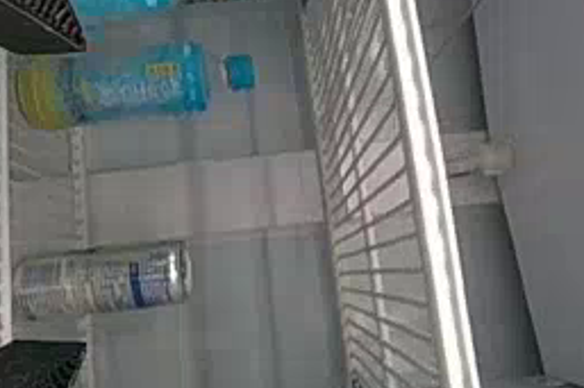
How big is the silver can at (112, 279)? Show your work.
Physical span: about 13.5 cm
Edges: (13, 287), (190, 273)
Span in pixels = sqrt((190 - 13)^2 + (287 - 273)^2) = 178 px
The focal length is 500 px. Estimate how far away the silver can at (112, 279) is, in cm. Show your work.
Distance = focal length * physical span / span in pixels = 500 * 13.5 / 178 = 37.9 cm
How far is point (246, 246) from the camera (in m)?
0.56
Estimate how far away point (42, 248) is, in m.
0.49
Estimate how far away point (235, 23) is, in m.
0.60
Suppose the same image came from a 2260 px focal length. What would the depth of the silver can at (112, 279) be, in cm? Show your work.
Distance = focal length * physical span / span in pixels = 2260 * 13.5 / 178 = 171.4 cm
